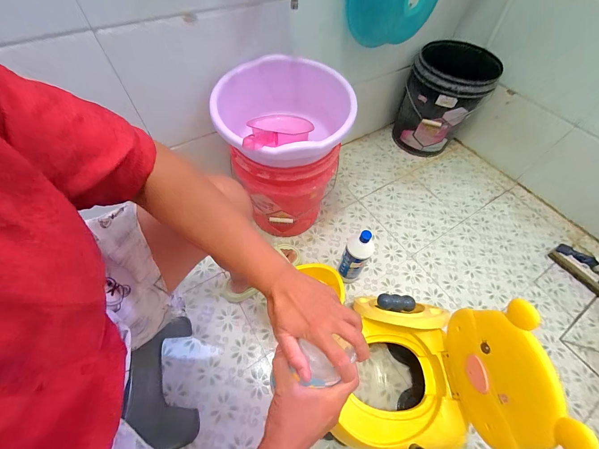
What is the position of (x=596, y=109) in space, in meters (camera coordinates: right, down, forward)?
(1.052, -0.407, 0.894)

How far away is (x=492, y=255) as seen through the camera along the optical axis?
94.9 cm

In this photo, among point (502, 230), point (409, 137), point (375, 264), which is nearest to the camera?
point (375, 264)

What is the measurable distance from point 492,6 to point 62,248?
138.8cm

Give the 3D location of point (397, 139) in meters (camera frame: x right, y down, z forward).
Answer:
(0.487, -0.416, 1.247)

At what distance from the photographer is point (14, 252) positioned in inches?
6.99

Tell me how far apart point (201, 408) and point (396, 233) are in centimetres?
83.7

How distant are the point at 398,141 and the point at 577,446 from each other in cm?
115.4

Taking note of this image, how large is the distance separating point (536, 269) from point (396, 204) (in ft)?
1.782

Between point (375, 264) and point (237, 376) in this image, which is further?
point (375, 264)

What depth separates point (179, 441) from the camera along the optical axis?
0.616 m

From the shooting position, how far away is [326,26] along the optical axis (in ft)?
2.747

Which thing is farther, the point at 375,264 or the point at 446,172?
the point at 446,172

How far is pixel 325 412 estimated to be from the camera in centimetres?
28.0

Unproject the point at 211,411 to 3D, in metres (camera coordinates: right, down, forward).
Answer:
(-0.228, 0.489, 0.661)

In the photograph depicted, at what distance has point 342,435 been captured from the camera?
531 millimetres

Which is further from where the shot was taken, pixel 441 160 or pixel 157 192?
pixel 441 160

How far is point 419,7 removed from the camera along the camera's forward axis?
2.290 ft

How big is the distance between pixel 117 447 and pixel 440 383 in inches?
24.05

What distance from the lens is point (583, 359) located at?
2.559 feet

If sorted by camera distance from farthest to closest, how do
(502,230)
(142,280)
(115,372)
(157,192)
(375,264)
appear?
1. (502,230)
2. (375,264)
3. (142,280)
4. (115,372)
5. (157,192)

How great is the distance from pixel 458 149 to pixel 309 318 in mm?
1315

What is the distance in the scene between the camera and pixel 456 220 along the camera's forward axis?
1.023 metres
